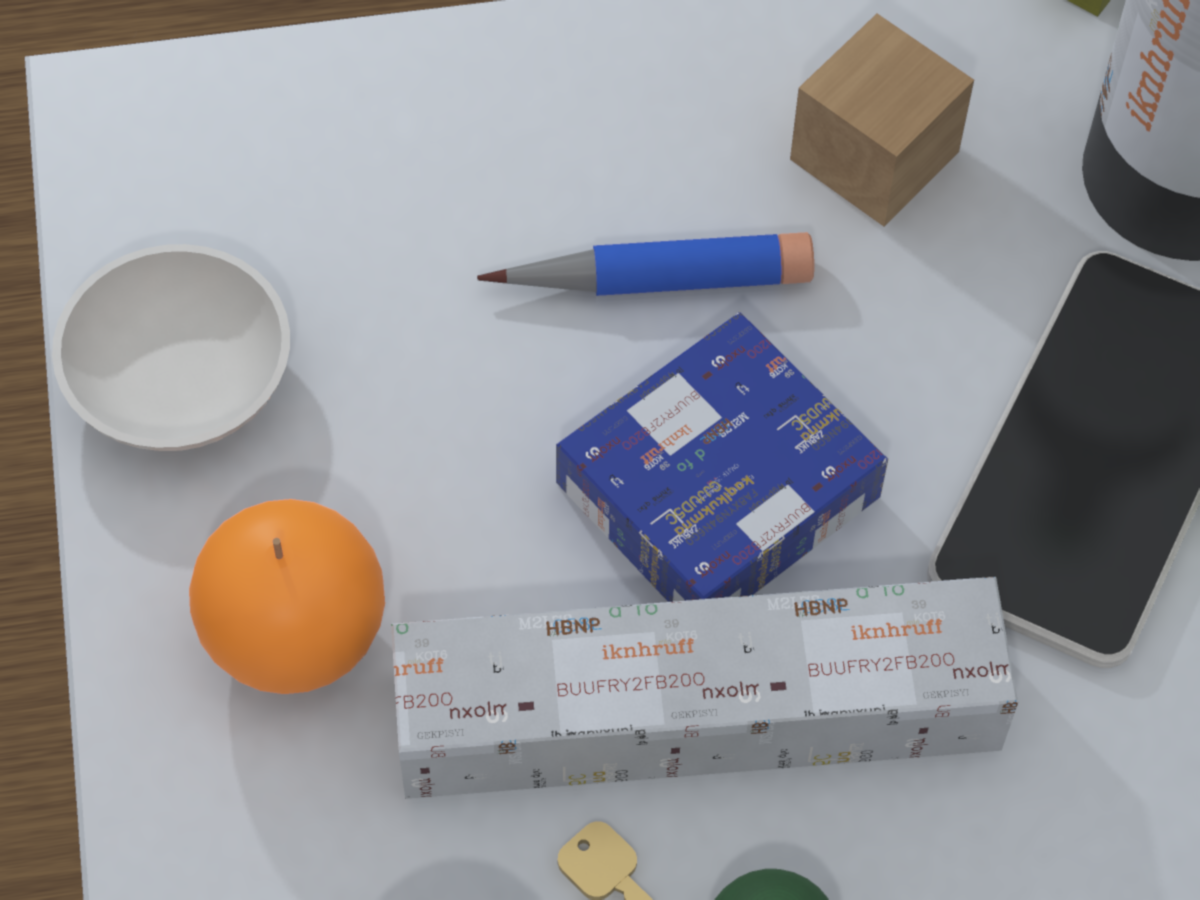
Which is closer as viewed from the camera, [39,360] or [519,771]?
[519,771]

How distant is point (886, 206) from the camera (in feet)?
3.301

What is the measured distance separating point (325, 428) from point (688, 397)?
12.9 centimetres

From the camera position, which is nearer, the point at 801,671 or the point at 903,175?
the point at 801,671

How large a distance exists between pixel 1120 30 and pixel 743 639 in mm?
253

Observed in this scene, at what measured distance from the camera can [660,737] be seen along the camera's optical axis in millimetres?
882

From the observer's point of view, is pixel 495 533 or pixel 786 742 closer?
pixel 786 742

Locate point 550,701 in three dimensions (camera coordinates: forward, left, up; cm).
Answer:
(88.1, 1.6, -7.9)

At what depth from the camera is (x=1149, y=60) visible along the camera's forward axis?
0.937m

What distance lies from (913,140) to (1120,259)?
89 millimetres

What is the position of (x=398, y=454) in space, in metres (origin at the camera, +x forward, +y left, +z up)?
(0.970, 0.070, -0.002)

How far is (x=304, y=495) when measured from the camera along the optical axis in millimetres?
961

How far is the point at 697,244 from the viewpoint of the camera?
0.992 meters

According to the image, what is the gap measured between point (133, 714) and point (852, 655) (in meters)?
0.237

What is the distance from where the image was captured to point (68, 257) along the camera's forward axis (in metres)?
1.007

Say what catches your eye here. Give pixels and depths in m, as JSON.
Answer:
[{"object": "box", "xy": [720, 468], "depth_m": 0.935}]

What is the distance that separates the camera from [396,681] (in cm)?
88.4

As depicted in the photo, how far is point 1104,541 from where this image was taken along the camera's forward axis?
3.105 ft
